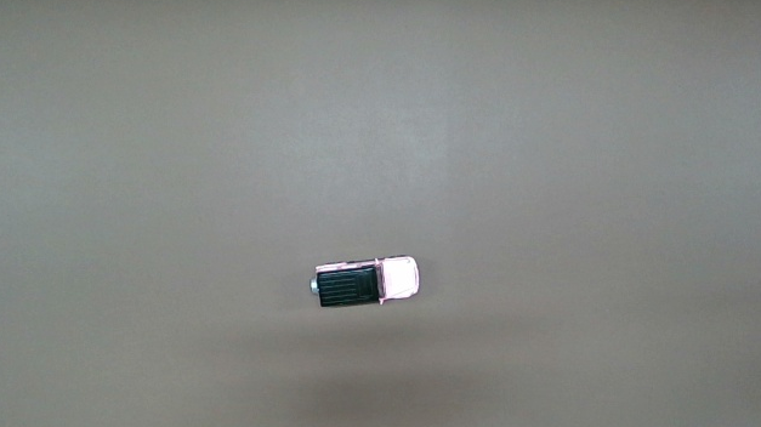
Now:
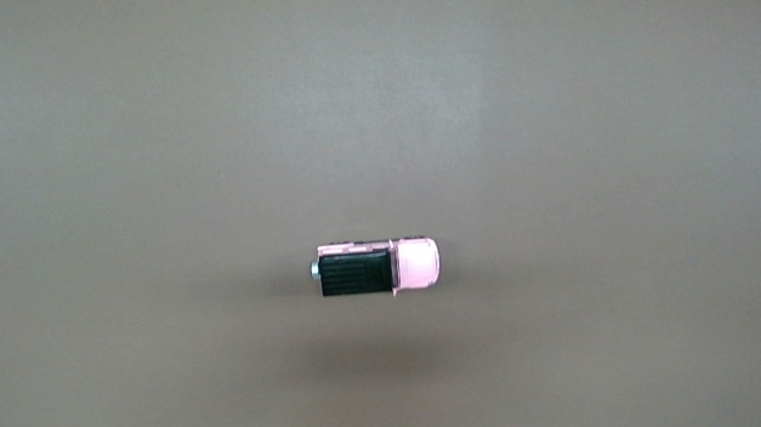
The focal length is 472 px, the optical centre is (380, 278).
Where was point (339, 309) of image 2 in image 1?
[334, 319]
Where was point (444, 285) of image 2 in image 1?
[424, 296]
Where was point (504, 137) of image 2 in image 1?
[468, 171]
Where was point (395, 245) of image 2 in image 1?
[380, 262]
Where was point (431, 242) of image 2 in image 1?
[411, 259]
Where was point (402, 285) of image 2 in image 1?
[387, 296]
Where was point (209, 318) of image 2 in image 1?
[225, 330]
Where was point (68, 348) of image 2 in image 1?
[104, 360]
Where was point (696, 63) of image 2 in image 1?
[621, 107]
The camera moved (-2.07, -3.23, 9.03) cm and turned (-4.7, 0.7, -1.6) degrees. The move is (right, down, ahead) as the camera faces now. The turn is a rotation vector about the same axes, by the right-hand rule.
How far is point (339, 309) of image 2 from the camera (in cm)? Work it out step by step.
Same point in image 1: (334, 319)
Lens distortion: small
Corrected for the turn = (334, 319) rotated by (4.7, -0.7, 1.6) degrees = (328, 279)
Shift in y = 279 - 309 = -30 px
Pixels from centre = 279 - 278 = 1 px
Depth = (focal length · move down - pixels from centre · move ahead) / shift = (472 · (-3.23) - 1 · 9.03) / (-30) = (-1524.56 - 9.03) / (-30) = -1533.59 / (-30) = 51.1 cm
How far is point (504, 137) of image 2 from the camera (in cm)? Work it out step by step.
Same point in image 1: (468, 171)
Lens distortion: small
Corrected for the turn = (468, 171) rotated by (4.7, -0.7, 1.6) degrees = (467, 132)
Shift in x = 467 - 504 = -37 px
Pixels from centre = 467 - 380 = 87 px
Depth = (focal length · move right - pixels from centre · move ahead) / shift = (472 · (-2.07) - 87 · 9.03) / (-37) = (-977.04 - 785.61) / (-37) = -1762.65 / (-37) = 47.6 cm
